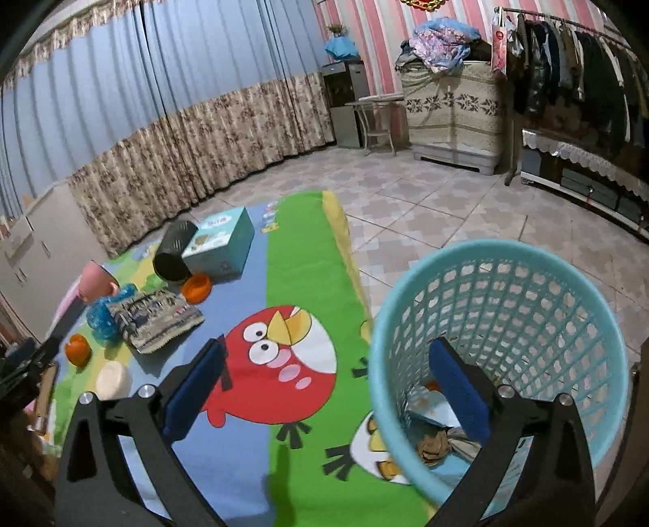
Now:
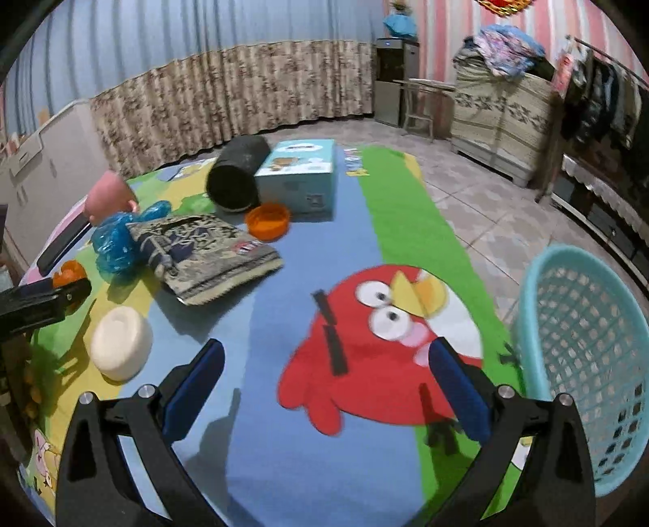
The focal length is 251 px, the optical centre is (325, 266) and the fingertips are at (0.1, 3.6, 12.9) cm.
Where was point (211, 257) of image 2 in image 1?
[157, 322]
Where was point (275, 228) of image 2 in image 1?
[200, 293]
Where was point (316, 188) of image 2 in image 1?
[222, 257]
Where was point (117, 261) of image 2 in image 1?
[105, 331]
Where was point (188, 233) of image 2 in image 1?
[146, 306]
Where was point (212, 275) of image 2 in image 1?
[156, 334]
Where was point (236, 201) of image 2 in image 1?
[177, 276]
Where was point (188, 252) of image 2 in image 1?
[144, 320]
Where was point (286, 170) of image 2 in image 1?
[200, 248]
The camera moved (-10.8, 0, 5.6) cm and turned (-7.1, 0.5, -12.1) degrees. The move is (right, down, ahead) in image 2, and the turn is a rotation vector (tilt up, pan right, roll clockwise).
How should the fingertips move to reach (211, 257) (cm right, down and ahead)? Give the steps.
Match in image 1: (157, 322)
Lens distortion: too large to triangulate
Depth: about 16.8 cm
Right of the camera: about -8.3 cm
Down from the camera: about -0.6 cm
Offset = (right, down, depth) - fingertips = (-8.3, -0.6, 16.8) - (0.1, 3.6, 12.9) = (-8.4, -4.2, 3.9) cm
Between the fingers? no
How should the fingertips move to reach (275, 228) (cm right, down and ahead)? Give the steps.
Match in image 1: (200, 293)
Lens distortion: too large to triangulate
Depth: about 20.8 cm
Right of the camera: about -4.3 cm
Down from the camera: about -3.2 cm
Offset = (right, down, depth) - fingertips = (-4.3, -3.2, 20.8) - (0.1, 3.6, 12.9) = (-4.4, -6.8, 7.9) cm
Between the fingers? no
